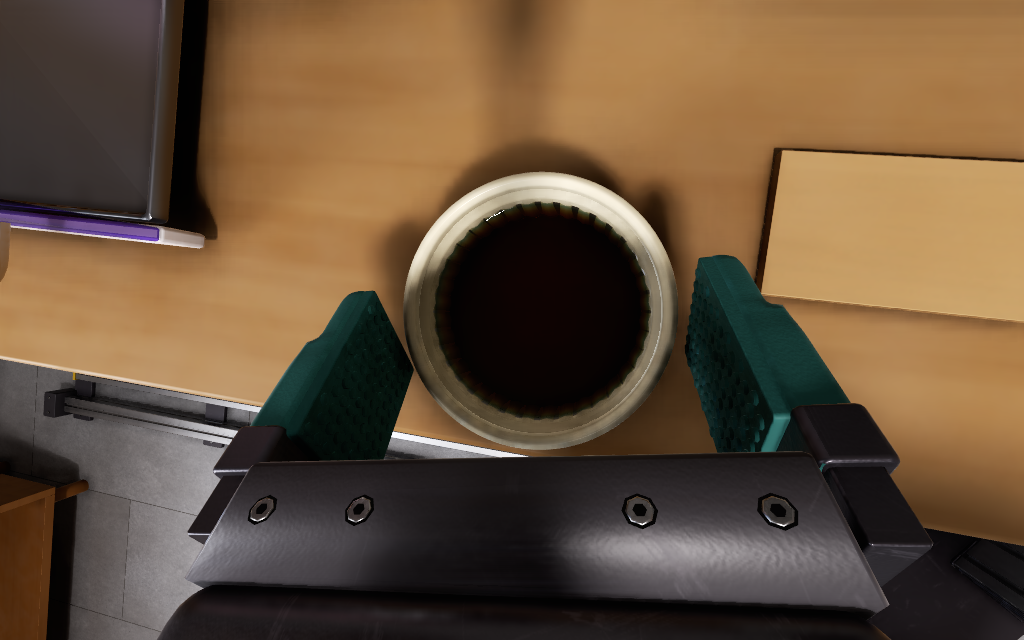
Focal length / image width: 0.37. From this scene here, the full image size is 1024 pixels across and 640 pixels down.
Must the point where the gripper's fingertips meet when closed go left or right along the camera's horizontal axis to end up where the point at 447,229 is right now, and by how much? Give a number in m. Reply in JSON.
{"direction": "left", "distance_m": 0.029}

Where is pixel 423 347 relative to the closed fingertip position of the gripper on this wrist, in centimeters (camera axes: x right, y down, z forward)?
(-3.8, 0.9, 1.0)

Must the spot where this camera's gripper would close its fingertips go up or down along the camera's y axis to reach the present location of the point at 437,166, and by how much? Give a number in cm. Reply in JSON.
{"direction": "up", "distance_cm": 7.0}

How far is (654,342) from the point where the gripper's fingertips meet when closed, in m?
0.04

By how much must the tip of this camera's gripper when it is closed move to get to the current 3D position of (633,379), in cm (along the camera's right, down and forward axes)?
(3.3, 1.9, 0.3)

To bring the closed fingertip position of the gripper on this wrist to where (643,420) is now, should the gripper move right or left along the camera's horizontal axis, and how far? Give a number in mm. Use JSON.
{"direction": "right", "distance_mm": 48}

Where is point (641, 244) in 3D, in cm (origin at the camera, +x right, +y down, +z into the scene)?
(4.2, -2.4, 13.1)

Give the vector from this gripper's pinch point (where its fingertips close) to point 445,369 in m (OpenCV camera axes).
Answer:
(-0.031, 0.017, 0.016)

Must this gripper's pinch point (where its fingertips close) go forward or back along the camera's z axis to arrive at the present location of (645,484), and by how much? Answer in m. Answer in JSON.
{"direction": "back", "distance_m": 0.071}

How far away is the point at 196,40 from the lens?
0.20 metres

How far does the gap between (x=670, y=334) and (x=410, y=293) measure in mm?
85

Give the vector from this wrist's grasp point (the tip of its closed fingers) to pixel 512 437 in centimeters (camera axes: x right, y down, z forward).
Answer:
(-0.7, 3.8, 0.2)

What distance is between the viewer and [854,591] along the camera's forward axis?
47mm

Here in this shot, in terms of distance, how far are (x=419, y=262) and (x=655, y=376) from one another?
84 mm

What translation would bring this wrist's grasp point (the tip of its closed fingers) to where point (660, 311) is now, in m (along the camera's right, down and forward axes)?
(0.041, -0.003, 0.000)

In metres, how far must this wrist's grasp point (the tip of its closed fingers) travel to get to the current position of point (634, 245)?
0.04

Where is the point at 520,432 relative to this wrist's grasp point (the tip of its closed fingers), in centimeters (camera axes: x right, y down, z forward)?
(-0.4, 3.7, 0.5)

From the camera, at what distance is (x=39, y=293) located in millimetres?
224

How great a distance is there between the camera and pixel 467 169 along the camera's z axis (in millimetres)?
181

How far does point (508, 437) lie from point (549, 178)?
8.4 centimetres
